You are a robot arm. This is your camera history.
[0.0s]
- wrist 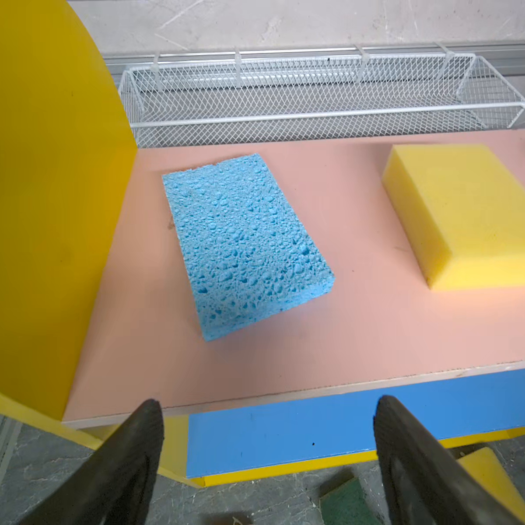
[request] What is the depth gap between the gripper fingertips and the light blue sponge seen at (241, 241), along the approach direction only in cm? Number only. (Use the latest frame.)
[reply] 9.6
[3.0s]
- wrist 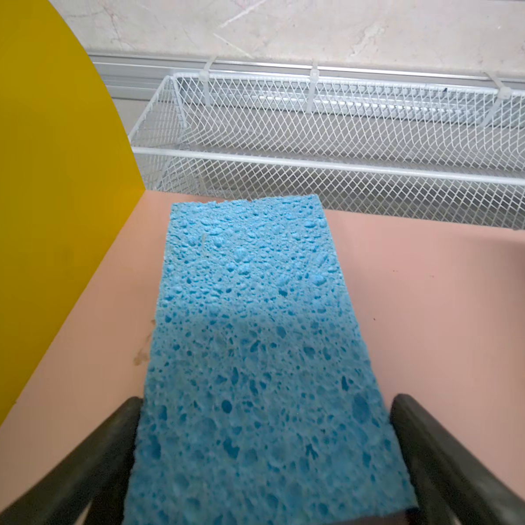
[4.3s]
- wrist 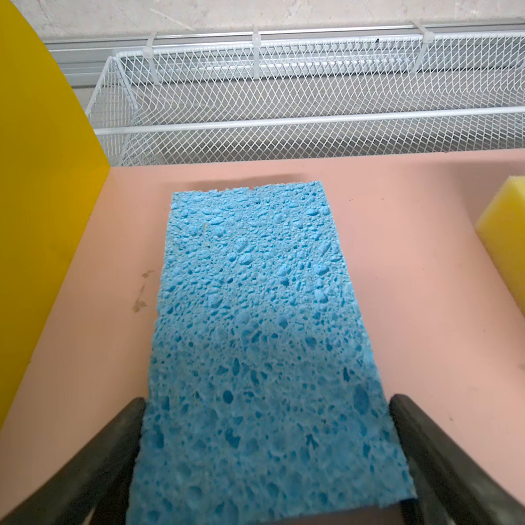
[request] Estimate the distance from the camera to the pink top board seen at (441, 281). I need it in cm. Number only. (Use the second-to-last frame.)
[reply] 13.5
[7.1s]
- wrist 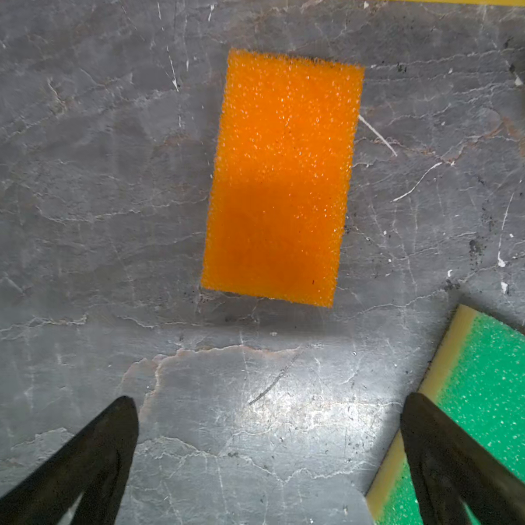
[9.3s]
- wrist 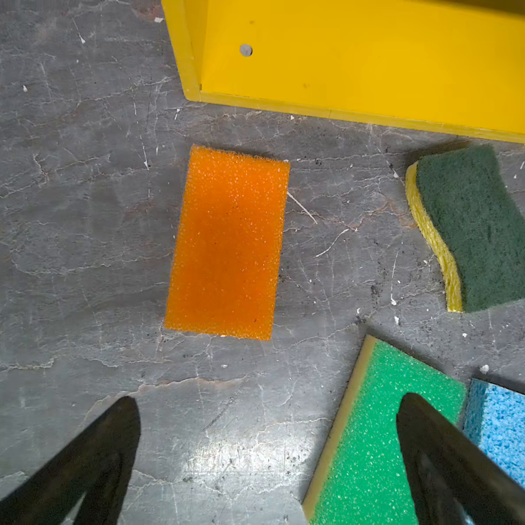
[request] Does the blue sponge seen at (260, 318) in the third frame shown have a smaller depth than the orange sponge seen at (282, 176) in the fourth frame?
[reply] Yes
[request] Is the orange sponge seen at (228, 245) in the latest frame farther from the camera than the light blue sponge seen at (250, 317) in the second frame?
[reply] Yes
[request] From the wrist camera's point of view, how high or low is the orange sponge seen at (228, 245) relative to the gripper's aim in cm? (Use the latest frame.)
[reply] up by 0.5
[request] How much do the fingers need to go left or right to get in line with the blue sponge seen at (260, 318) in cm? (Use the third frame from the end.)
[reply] left by 0.3
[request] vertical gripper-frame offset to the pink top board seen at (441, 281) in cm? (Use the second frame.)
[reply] up by 1.5
